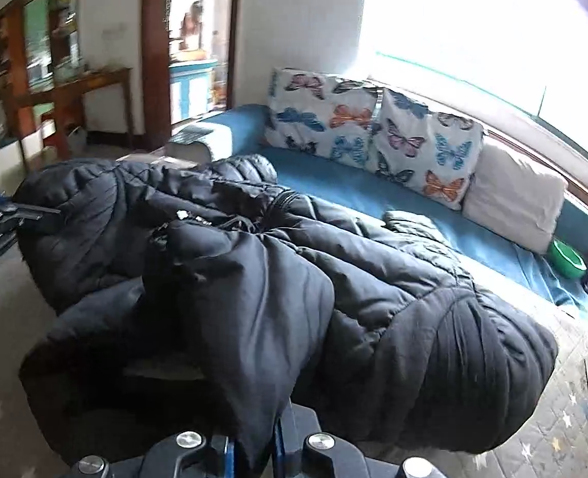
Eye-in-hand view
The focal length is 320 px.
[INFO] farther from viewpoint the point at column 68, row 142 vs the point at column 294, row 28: the point at column 68, row 142
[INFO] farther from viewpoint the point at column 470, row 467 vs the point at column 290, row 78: the point at column 290, row 78
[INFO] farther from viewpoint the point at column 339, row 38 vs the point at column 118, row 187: the point at column 339, row 38
